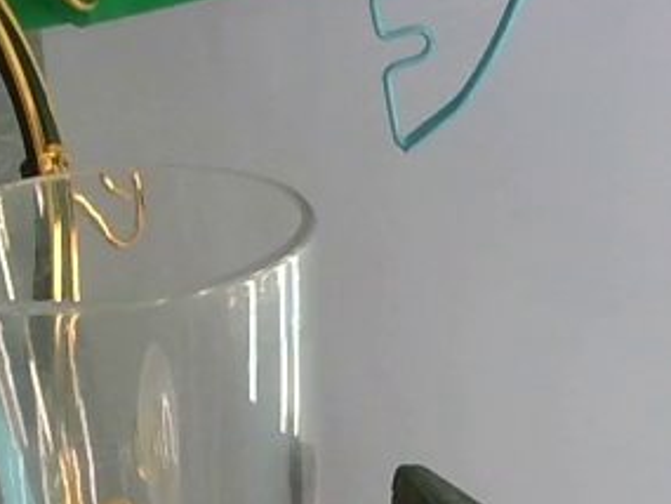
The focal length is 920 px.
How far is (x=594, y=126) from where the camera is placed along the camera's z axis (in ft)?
2.719

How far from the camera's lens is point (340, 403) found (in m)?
0.879

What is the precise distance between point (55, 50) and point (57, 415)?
0.905 meters

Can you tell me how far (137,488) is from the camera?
10.2cm

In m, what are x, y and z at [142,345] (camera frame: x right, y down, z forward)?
(-0.021, 0.010, 0.097)

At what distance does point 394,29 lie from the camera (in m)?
0.865

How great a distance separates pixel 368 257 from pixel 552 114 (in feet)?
0.649

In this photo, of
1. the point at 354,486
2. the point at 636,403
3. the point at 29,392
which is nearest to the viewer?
the point at 29,392

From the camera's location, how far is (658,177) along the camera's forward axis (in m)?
0.818

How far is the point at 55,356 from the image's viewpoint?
95mm

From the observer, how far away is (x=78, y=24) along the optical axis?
1.843 ft

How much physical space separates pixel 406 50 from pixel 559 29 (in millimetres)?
129

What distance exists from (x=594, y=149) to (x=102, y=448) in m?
0.775

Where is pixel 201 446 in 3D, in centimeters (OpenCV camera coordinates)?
(-1.5, 2.2, 10.3)

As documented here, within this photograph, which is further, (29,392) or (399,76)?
(399,76)

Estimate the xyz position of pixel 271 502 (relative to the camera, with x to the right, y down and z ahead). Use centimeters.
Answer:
(-0.8, 3.1, 11.2)

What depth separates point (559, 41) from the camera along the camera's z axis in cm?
83.5

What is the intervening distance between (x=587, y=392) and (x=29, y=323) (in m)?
0.787

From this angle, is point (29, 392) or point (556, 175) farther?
point (556, 175)

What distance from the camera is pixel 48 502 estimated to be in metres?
0.101

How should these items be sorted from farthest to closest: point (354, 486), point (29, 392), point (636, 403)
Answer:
1. point (354, 486)
2. point (636, 403)
3. point (29, 392)

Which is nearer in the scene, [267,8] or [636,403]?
[636,403]

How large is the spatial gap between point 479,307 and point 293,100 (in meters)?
0.259
